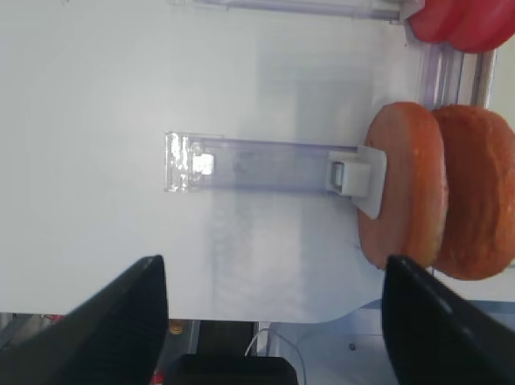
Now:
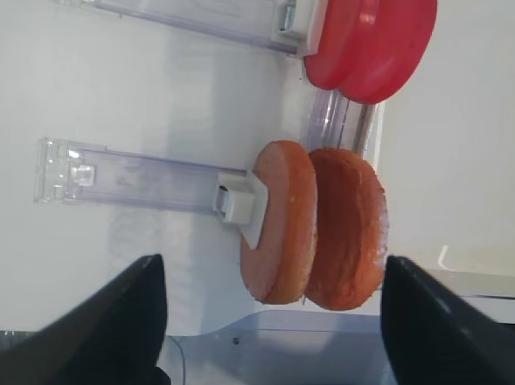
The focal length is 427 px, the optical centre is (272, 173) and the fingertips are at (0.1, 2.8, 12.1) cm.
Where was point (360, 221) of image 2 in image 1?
[494, 172]
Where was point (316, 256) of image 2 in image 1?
[448, 212]
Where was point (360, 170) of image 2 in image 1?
[488, 119]
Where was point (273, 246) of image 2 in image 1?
[397, 210]
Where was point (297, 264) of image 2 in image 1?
[428, 221]
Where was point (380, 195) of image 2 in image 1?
out of view
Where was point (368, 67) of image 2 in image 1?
[484, 7]
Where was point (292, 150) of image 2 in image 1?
[409, 106]
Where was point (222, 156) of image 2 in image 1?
[331, 135]
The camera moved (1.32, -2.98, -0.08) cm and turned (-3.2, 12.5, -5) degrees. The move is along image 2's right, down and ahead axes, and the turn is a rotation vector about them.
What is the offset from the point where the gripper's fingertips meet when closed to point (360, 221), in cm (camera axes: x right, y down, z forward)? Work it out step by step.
Match in image 1: (494, 172)
Lens distortion: small
With the camera's turn undone = (494, 172) rotated by (3.2, -12.5, 5) degrees = (387, 163)
Shift in y = 163 - 221 = -58 px
Pixels from centre = 163 - 173 = -10 px
Depth = (focal length * move down - pixels from centre * move ahead) / shift = (427 * (-2.98) - (-10) * (-0.08)) / (-58) = (-1272.46 - 0.8) / (-58) = -1273.26 / (-58) = 22.0 cm
Right of the camera = (x - centre x) * depth / focal length = (360 - 272) * 22.0 / 427 = 4.5 cm
Down from the camera = (y - centre y) * depth / focal length = (221 - 173) * 22.0 / 427 = 2.5 cm
From the fingertips = (right, down, depth) - fingertips = (4.5, 2.5, 22.0) - (0.1, 2.8, 12.1) = (4.4, -0.3, 9.9) cm
Between the fingers? no
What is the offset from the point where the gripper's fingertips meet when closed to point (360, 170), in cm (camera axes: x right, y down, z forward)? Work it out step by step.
Match in image 1: (488, 119)
Lens distortion: small
With the camera's turn undone = (488, 119) rotated by (3.2, -12.5, 5) degrees = (387, 114)
Shift in y = 114 - 170 = -56 px
Pixels from centre = 114 - 173 = -59 px
Depth = (focal length * move down - pixels from centre * move ahead) / shift = (427 * (-2.98) - (-59) * (-0.08)) / (-56) = (-1272.46 - 4.72) / (-56) = -1277.18 / (-56) = 22.8 cm
Right of the camera = (x - centre x) * depth / focal length = (360 - 272) * 22.8 / 427 = 4.7 cm
Down from the camera = (y - centre y) * depth / focal length = (170 - 173) * 22.8 / 427 = -0.2 cm
From the fingertips = (right, down, depth) - fingertips = (4.7, -0.2, 22.8) - (0.1, 2.8, 12.1) = (4.6, -3.0, 10.7) cm
Between the fingers? no
